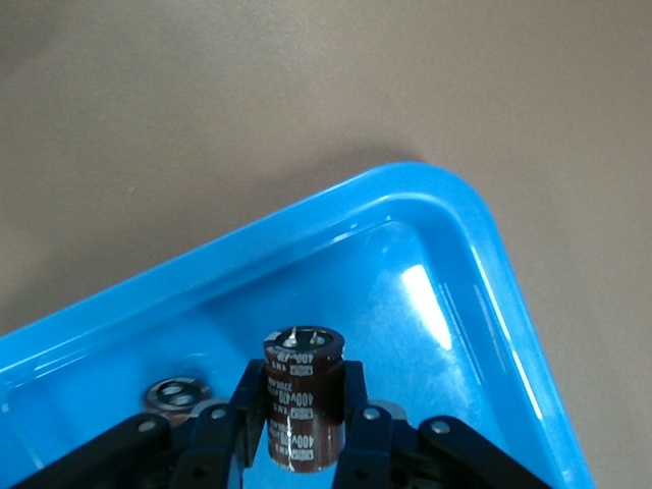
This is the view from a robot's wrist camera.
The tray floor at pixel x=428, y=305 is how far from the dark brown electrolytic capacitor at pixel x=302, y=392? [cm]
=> 7.5 cm.
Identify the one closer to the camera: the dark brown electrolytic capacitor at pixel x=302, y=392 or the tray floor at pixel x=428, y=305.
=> The dark brown electrolytic capacitor.
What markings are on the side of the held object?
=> white printed text and numbers
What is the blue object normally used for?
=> holding or carrying items
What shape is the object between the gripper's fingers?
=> a cylinder
